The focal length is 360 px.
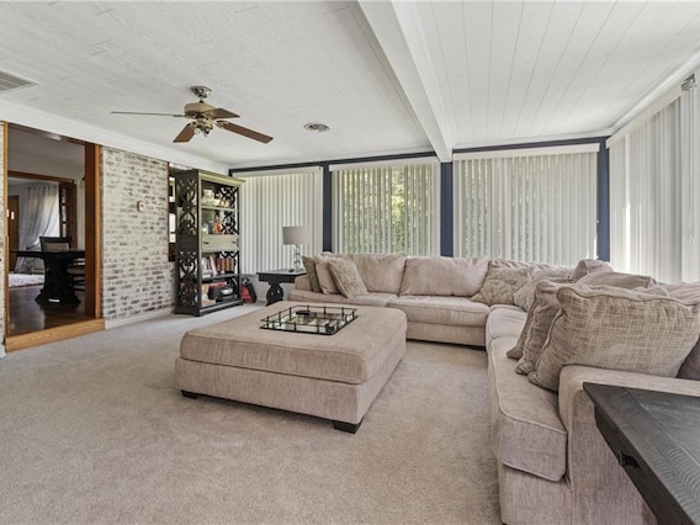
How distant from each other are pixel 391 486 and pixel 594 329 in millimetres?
1040

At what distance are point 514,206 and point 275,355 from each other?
4.00 meters

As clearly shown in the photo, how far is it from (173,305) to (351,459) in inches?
178

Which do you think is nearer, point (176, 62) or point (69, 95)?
point (176, 62)

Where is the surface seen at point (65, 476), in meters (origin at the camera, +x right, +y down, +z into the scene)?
(-1.26, 0.95, 1.59)

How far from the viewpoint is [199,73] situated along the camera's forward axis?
9.36 ft

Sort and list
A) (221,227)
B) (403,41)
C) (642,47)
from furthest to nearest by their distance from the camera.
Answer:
(221,227), (642,47), (403,41)

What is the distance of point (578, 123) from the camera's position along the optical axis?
13.7 ft

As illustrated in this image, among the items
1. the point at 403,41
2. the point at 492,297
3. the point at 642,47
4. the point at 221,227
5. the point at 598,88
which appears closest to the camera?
the point at 403,41

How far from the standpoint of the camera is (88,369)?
296 centimetres

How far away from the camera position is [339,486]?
156cm

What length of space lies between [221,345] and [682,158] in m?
3.57

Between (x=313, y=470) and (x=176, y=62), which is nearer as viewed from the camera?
(x=313, y=470)

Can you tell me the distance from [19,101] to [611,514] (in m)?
5.18

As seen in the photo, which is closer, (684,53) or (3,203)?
(684,53)

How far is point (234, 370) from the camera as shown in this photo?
7.29ft

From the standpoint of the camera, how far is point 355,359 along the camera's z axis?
2.01 metres

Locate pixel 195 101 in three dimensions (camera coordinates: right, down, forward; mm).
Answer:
(-1470, -1525, 3417)

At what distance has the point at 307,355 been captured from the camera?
208 centimetres

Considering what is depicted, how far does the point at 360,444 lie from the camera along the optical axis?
1.89 m

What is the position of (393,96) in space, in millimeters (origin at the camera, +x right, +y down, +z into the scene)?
(408, -1556, 3409)

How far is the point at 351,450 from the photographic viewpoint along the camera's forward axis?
1833 mm

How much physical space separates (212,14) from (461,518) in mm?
2856
